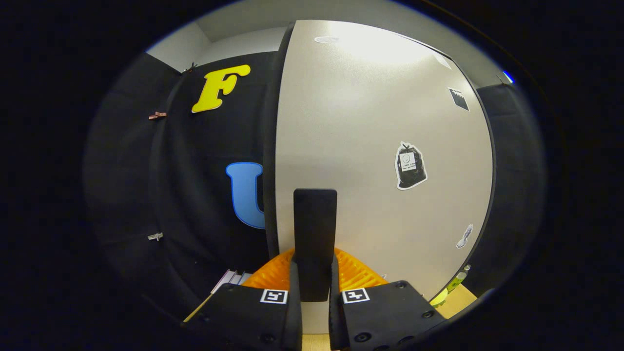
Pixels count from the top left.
Find the depth of the dark upright handle. [m] Format: JSON
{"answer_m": 0.109}
Point to the cabinet door, then give the depth in m. Format: JSON
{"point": [370, 146], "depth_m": 0.147}
How far off is the spot at pixel (322, 143) from the spot at pixel (324, 105), in m? Format: JSON
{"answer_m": 0.045}
